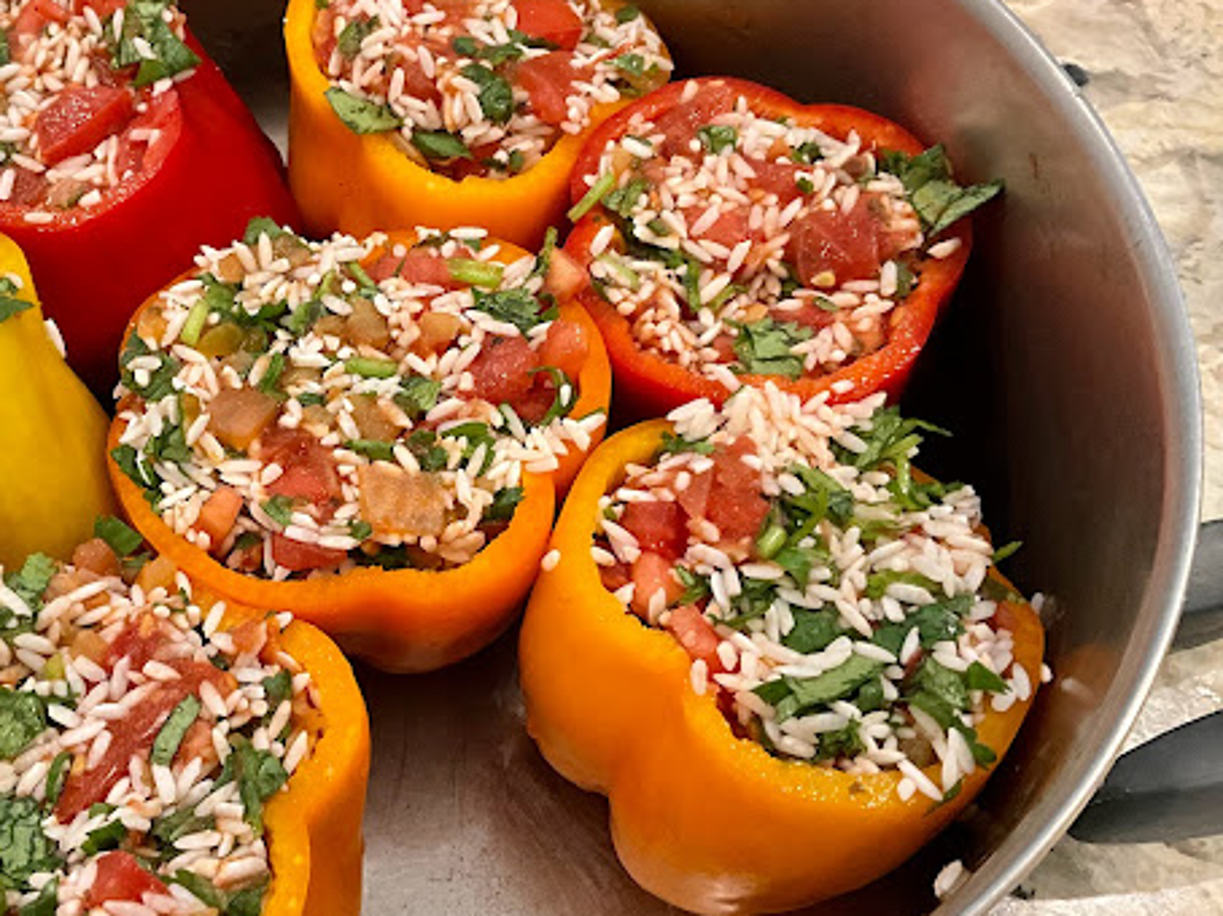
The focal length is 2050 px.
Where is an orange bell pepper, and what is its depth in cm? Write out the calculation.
Position in the image: (693, 755)
Edges: (532, 610), (882, 874)
Size in the image = sqrt((882 - 532)**2 + (874 - 610)**2) = 438 px
Actual size ~ 6.9 cm
Distance = focal length * actual size / size in the image = 2050 * 6.9 / 438 = 32.3 cm
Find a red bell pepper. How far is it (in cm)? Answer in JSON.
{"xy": [146, 195], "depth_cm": 37.6}
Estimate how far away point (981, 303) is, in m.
0.373
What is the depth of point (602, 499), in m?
0.338
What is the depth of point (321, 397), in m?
0.345
